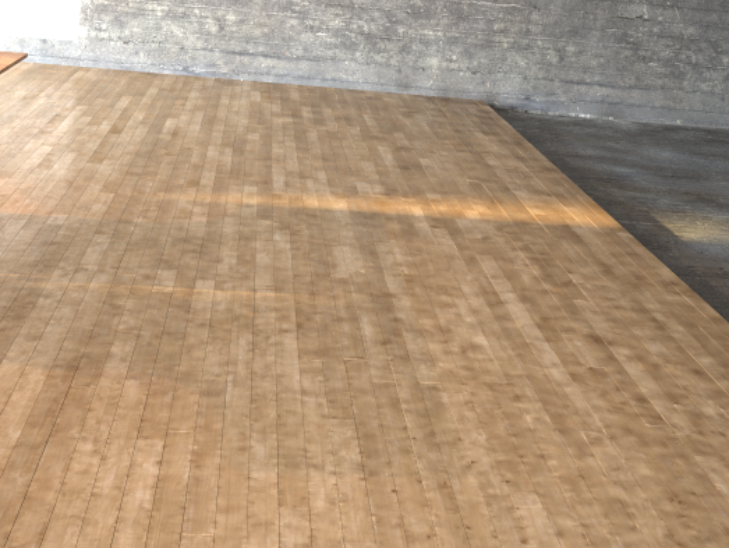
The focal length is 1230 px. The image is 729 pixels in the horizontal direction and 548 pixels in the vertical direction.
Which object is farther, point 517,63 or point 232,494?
point 517,63

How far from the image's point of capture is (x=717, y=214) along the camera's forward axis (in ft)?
24.6

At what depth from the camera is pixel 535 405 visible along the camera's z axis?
4.09 metres

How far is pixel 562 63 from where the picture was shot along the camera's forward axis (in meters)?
10.8

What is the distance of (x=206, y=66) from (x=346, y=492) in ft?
24.9

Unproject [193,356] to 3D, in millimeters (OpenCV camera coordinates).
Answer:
(-567, 264, 4263)

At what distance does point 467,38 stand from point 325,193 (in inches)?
171

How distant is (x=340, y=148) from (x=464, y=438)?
4432 millimetres

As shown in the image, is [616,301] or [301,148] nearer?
[616,301]

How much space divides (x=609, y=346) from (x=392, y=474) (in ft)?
4.83

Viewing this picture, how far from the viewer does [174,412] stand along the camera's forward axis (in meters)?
3.82

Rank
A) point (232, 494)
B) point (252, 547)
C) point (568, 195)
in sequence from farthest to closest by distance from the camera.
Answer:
point (568, 195) → point (232, 494) → point (252, 547)

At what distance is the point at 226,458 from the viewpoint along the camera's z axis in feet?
11.7

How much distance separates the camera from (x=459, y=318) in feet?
16.0

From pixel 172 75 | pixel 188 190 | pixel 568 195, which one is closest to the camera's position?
pixel 188 190

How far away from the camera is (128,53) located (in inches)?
411

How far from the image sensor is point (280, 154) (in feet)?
25.1

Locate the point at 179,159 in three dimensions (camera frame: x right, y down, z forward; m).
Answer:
(-1.07, -0.66, 7.23)

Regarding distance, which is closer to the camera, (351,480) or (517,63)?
(351,480)

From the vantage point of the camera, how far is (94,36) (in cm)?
1038

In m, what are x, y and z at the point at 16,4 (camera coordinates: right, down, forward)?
(-2.99, -2.30, 10.57)

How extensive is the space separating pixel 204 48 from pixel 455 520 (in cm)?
778

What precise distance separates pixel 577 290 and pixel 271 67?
5780 millimetres
